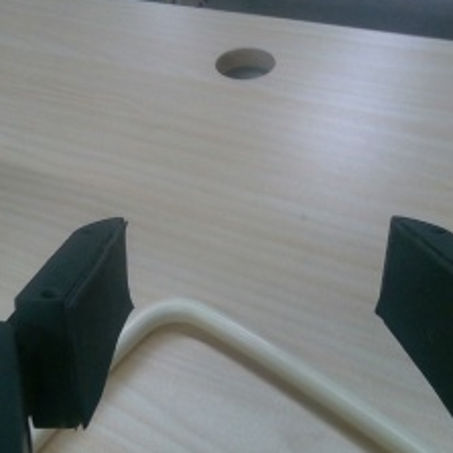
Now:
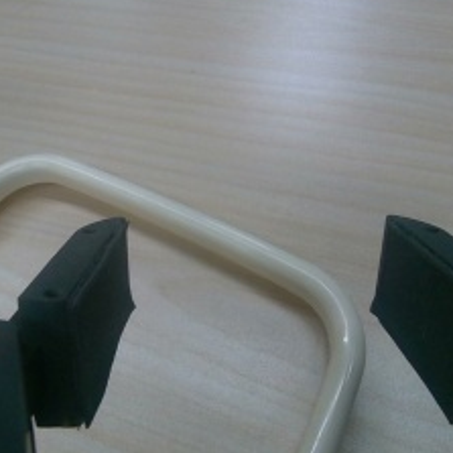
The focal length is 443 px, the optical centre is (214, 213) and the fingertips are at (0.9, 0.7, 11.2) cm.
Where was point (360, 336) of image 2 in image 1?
out of view
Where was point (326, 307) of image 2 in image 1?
out of view
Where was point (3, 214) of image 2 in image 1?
[145, 345]
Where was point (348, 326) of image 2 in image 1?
out of view
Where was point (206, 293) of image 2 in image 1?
[327, 452]
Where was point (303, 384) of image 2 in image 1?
out of view
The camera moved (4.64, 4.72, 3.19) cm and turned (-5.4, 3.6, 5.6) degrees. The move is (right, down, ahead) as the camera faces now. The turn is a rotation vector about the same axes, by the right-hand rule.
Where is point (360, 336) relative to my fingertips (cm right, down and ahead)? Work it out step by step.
In image 1: out of view, so can't triangulate
Estimated depth: about 13.9 cm
Right of the camera = (x - centre x) * depth / focal length = (360 - 214) * 13.9 / 443 = 4.6 cm
Down from the camera = (y - centre y) * depth / focal length = (336 - 213) * 13.9 / 443 = 3.9 cm
Offset = (right, down, depth) - fingertips = (4.6, 3.9, 13.9) - (0.9, 0.7, 11.2) = (3.7, 3.2, 2.7) cm
Would closing now pinch that exact spot? no
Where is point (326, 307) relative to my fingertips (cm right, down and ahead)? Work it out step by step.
In image 1: out of view, so can't triangulate
Estimated depth: about 14.3 cm
Right of the camera = (x - centre x) * depth / focal length = (326 - 214) * 14.3 / 443 = 3.6 cm
Down from the camera = (y - centre y) * depth / focal length = (307 - 213) * 14.3 / 443 = 3.0 cm
Offset = (right, down, depth) - fingertips = (3.6, 3.0, 14.3) - (0.9, 0.7, 11.2) = (2.7, 2.3, 3.1) cm
Would closing now pinch that exact spot? no
